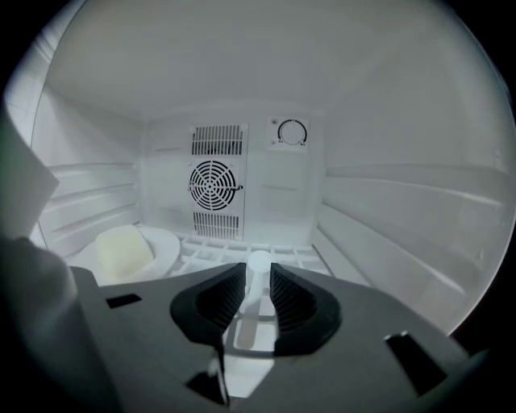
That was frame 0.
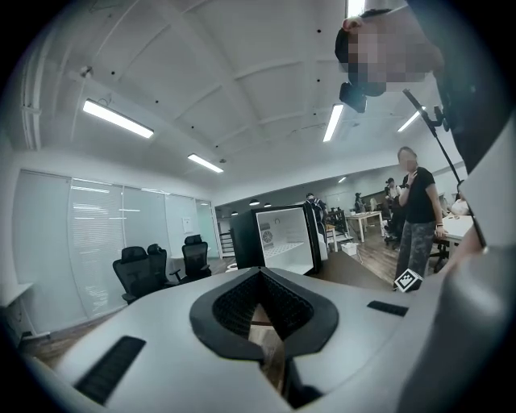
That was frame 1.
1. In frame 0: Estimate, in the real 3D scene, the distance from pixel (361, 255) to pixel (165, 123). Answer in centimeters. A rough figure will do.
34 cm.
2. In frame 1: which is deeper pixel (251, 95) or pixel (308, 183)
Pixel (308, 183).
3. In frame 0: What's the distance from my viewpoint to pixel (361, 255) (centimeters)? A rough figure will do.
9 cm.
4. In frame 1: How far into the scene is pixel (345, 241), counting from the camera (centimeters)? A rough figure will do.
312 cm.
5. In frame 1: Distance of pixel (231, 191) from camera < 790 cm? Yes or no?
Yes.
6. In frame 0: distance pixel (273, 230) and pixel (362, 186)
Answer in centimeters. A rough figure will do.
15 cm.
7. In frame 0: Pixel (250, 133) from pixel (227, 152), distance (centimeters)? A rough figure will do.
5 cm.
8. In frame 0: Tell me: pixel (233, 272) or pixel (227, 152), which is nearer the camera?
Pixel (233, 272).
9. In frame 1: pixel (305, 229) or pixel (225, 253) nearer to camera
Pixel (305, 229).
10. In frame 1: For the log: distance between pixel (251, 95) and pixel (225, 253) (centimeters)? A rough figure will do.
514 cm.
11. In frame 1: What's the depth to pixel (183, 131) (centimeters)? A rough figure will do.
237 cm.
